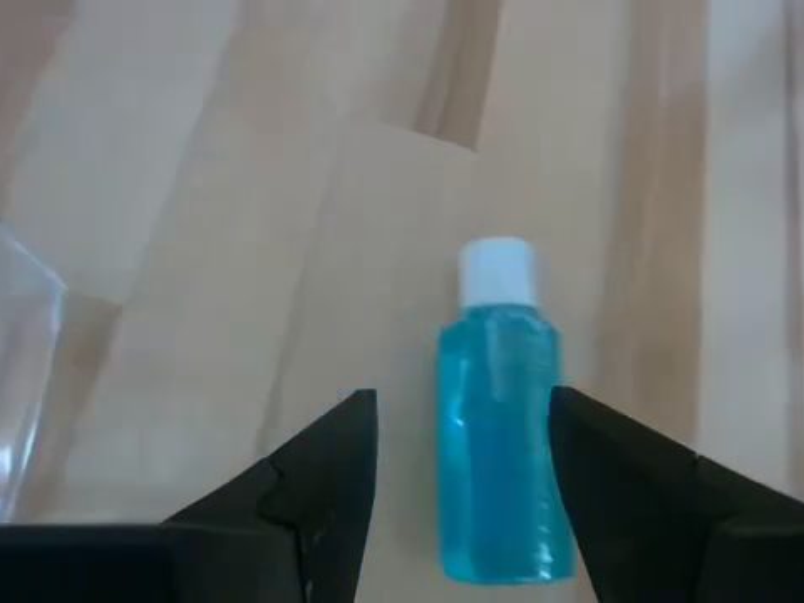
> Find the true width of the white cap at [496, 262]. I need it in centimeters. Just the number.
2.1
